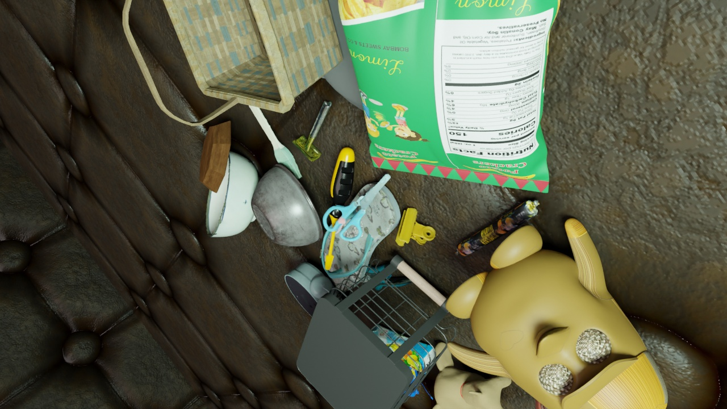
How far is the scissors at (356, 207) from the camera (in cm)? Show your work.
Edges: (387, 173), (353, 241)
Physical size parallel to the image plane ≈ 10.4 cm
Size in pixels = √((387 − 353)² + (241 − 173)²) = 76 px
Focal length ≈ 520 px
Distance from the camera = focal length × physical size / size in pixels = 520 × 10.4 / 76 = 71.2 cm
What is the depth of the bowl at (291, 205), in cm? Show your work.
Edges: (267, 170), (313, 243)
Physical size parallel to the image plane ≈ 13.9 cm
Size in pixels = √((313 − 267)² + (243 − 170)²) = 86 px
Distance from the camera = focal length × physical size / size in pixels = 520 × 13.9 / 86 = 84.0 cm
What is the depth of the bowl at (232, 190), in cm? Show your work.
Edges: (232, 151), (225, 237)
Physical size parallel to the image plane ≈ 15.1 cm
Size in pixels = √((232 − 225)² + (237 − 151)²) = 86 px
Distance from the camera = focal length × physical size / size in pixels = 520 × 15.1 / 86 = 91.3 cm
